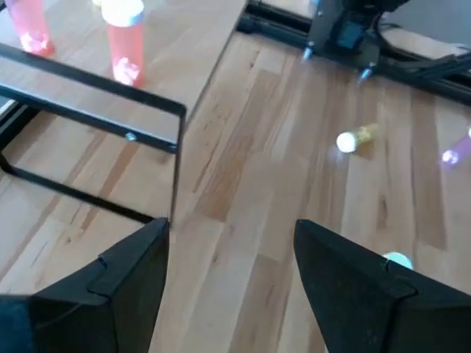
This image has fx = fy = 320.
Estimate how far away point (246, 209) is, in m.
0.374
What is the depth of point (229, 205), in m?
0.374
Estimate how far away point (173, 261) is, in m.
0.330
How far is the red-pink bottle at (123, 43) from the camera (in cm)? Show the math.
Real span ≈ 2.3 cm
Opposite edges: (109, 43), (142, 43)
Span in pixels = 142 - 109 = 33 px
Distance from the camera = focal length × real span / span in pixels = 320 × 2.3 / 33 = 22.3 cm
